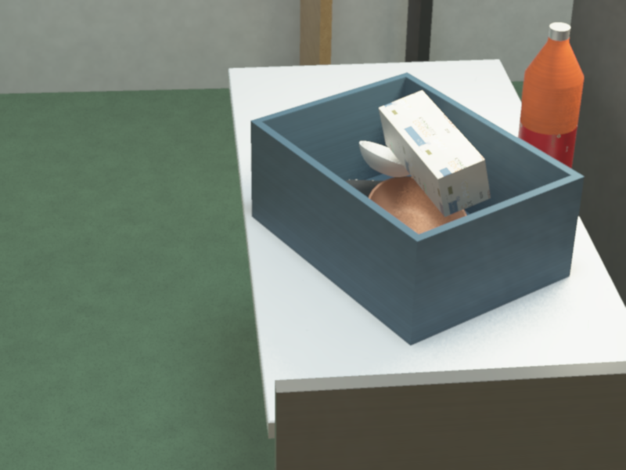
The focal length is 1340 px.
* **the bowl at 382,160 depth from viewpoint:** 7 feet.
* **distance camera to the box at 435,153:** 6 feet.
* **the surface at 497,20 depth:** 14 feet.
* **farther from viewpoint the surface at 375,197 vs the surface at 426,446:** The surface at 375,197.
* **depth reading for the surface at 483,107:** 8 feet.
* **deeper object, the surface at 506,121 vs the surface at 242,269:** The surface at 242,269.
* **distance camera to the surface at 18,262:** 11 feet.
